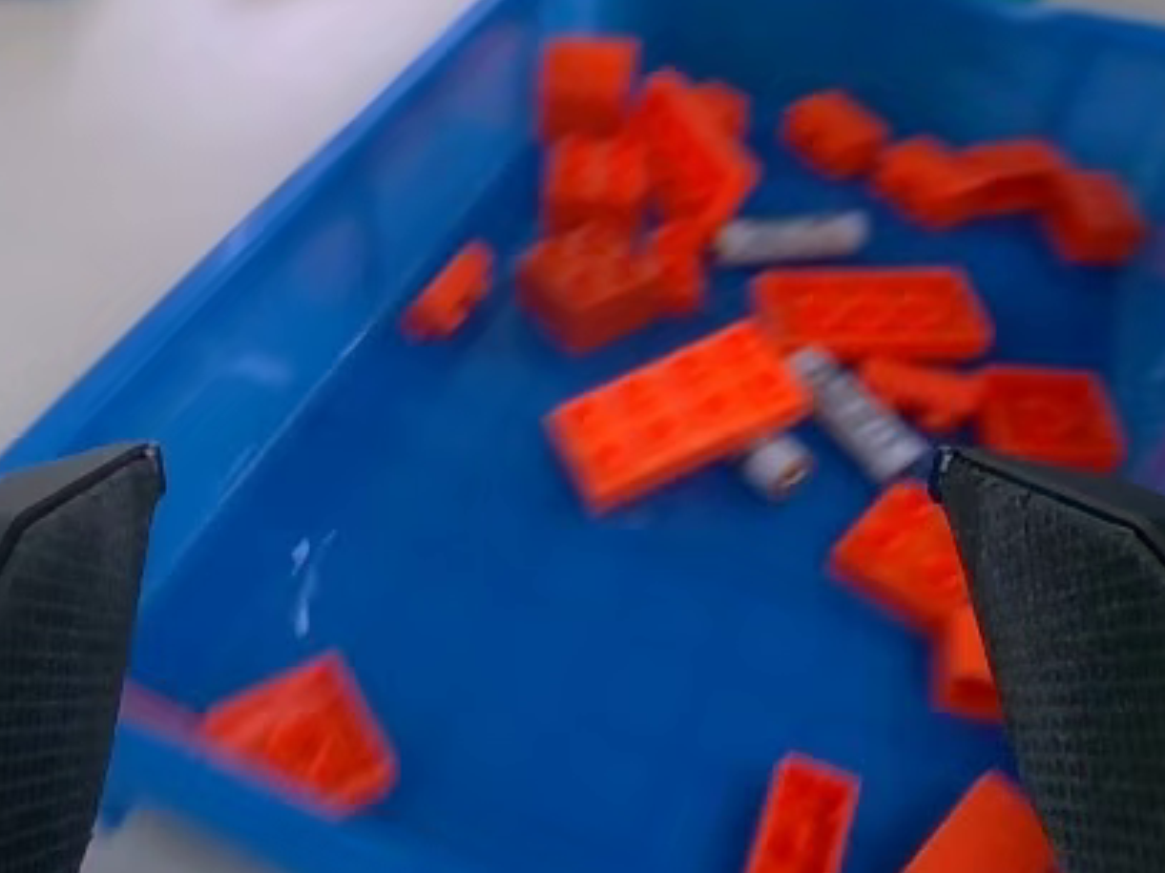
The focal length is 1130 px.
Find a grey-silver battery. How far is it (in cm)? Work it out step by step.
Location: (851, 413)
Endpoints: (792, 354), (908, 470)
Span in pixels = sqrt((908 - 792)^2 + (470 - 354)^2) = 164 px
Real span ≈ 4.4 cm
Depth = focal length * real span / span in pixels = 1130 * 4.4 / 164 = 30.3 cm
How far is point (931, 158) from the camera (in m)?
0.374
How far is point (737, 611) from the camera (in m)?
0.268
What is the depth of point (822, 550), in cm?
28.0
